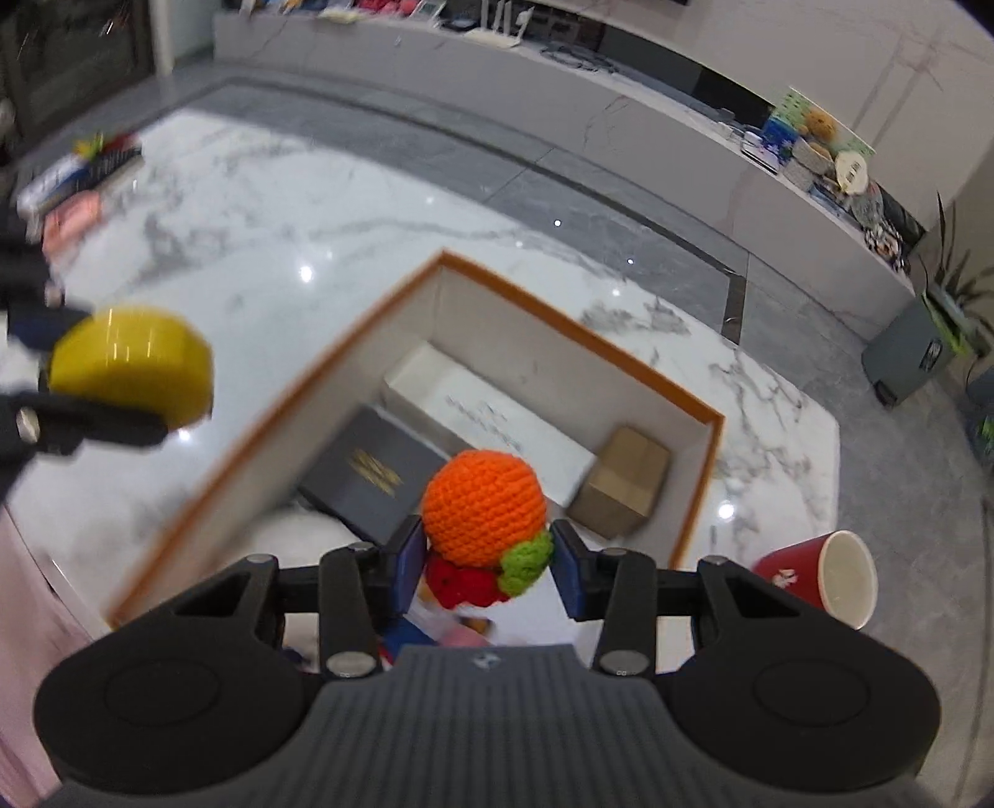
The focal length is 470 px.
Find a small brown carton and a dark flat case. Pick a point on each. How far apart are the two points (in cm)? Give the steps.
Small brown carton: at (625, 482), depth ≈ 28.8 cm
Dark flat case: at (367, 472), depth ≈ 28.2 cm
Difference across the image ≈ 16.3 cm
Depth difference = 28.8 - 28.2 = 0.6 cm
Total distance = √(difference across the image² + depth difference²) = √(16.3² + 0.6²) = 16.3 cm
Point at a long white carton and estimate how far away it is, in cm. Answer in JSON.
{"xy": [484, 416], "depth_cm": 32.6}
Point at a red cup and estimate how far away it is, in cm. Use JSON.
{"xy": [820, 578], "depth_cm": 24.4}
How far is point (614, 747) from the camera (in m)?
0.041
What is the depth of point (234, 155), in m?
0.493
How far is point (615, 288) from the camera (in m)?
0.473
